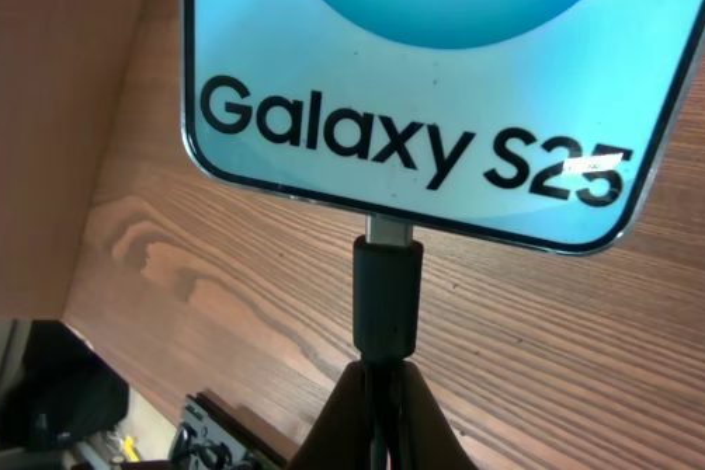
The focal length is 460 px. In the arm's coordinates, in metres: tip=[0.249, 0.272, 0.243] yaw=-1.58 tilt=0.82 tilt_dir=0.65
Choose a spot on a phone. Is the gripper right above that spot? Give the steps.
Phone: pixel (448, 97)
Going straight down, the gripper lands at: (593, 329)
Offset right in the picture: about 0.031 m (measured in the arm's xy plane; from this camera angle, the point appears left of the landing spot)
Offset up in the picture: about 0.044 m
Picture right, in the arm's axes = (cos(yaw), sin(yaw)) = (cos(-1.58), sin(-1.58)) = (-0.009, -1.000)
Picture up, in the arm's axes = (-sin(yaw), cos(yaw)) = (1.000, -0.009)
Move = offset right * picture right + offset up * picture up = 0.031 * (-0.009, -1.000) + 0.044 * (1.000, -0.009) = (0.044, -0.031) m
Goal = tip + move = (0.249, 0.272) + (0.044, -0.031) = (0.293, 0.241) m
Length of the move = sqrt(0.044^2 + (-0.031)^2) = 0.054 m
Lined up (within 0.02 m)? 0.054 >= 0.02, so no
